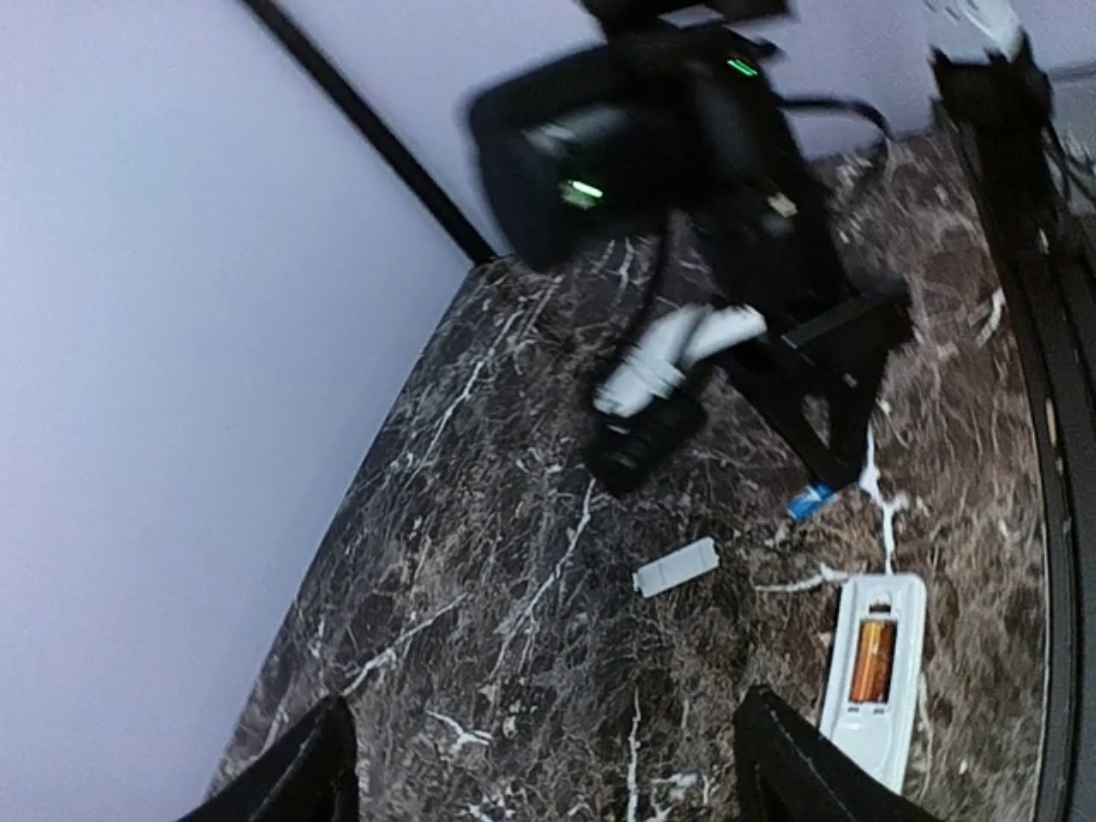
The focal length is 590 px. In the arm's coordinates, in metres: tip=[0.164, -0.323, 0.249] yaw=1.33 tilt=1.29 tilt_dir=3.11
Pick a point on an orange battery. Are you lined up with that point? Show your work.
Orange battery: at (874, 668)
Spot straight below the gripper: (825, 797)
Error right in the image: about 0.042 m
Error up in the image: about 0.057 m
Image right, in the arm's axes = (cos(yaw), sin(yaw)) = (cos(1.33), sin(1.33)) = (0.238, 0.971)
Image up, in the arm's axes = (-sin(yaw), cos(yaw)) = (-0.971, 0.238)
Move = error right * image right + error up * image up = 0.042 * (0.238, 0.971) + 0.057 * (-0.971, 0.238) = (-0.045, 0.054) m
New position = tip + move = (0.164, -0.323) + (-0.045, 0.054) = (0.119, -0.269) m
Distance to move = sqrt((-0.045)^2 + 0.054^2) = 0.070 m
Lined up (within 0.02 m)? 0.070 >= 0.02, so no
